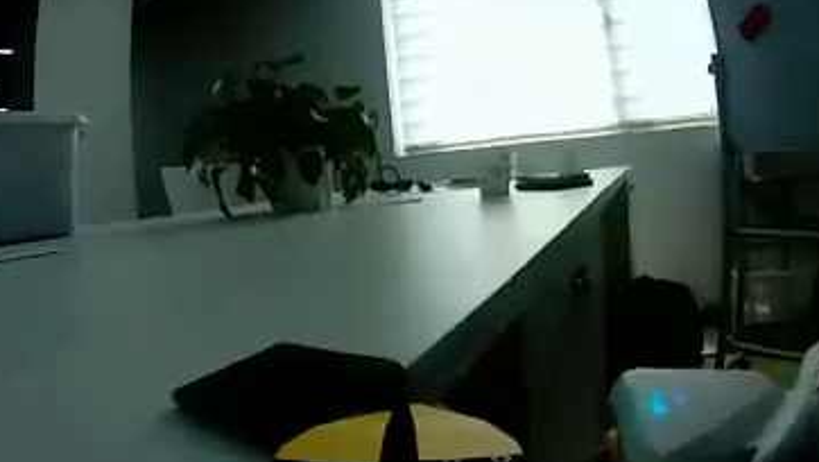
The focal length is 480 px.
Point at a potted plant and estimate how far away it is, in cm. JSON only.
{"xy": [288, 137], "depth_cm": 92.2}
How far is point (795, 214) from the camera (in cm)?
131.1
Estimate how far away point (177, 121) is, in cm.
361.9
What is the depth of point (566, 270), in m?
0.397
